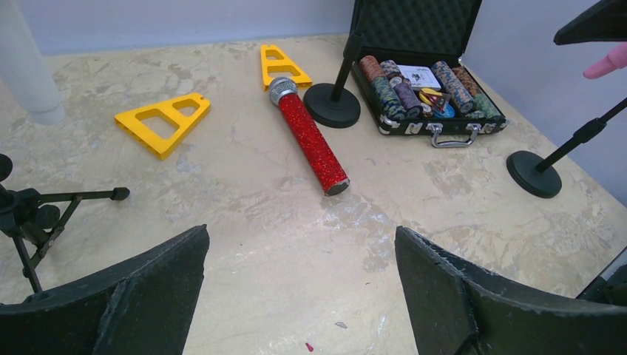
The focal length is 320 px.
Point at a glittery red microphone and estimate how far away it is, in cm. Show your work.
Pixel: (333, 180)
Edge pixels: (297, 141), (318, 129)
Size in the image = sqrt((318 - 297)^2 + (141 - 129)^2) = 24 px
Real size ≈ 3.7 cm
Distance = focal length * real size / size in the image = 320 * 3.7 / 24 = 49.3 cm
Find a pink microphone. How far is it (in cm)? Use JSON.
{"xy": [608, 62], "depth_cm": 46.4}
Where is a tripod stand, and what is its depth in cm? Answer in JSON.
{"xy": [29, 217], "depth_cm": 27.8}
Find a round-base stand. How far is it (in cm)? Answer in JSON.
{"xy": [540, 184], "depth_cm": 59.7}
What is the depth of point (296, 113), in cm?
50.9
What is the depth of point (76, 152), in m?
0.414
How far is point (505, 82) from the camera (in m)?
0.800
